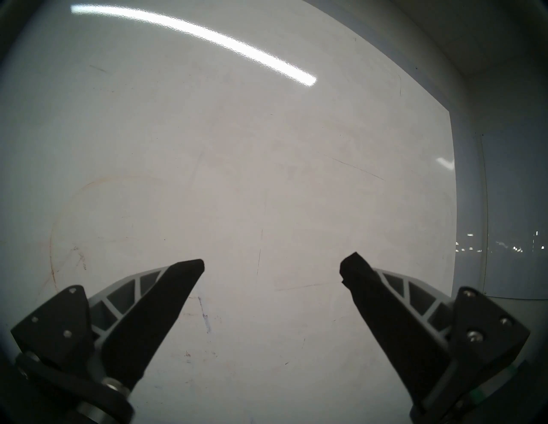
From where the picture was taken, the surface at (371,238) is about 32 cm away.
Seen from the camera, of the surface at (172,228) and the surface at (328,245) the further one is the surface at (328,245).
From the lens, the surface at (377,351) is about 31 cm away.
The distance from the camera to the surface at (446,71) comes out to 117 cm.
